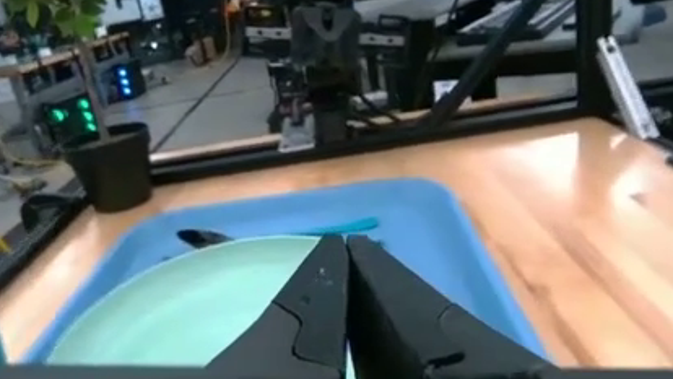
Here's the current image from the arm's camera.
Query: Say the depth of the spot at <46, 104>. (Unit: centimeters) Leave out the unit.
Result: 462.1
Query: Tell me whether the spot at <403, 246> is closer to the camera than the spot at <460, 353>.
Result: No.
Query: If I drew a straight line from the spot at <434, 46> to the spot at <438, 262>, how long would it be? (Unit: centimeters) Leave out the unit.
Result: 68.3
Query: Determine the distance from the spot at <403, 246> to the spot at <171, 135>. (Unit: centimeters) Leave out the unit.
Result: 365.1
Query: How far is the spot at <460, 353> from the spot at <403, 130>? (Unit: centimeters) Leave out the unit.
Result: 69.9
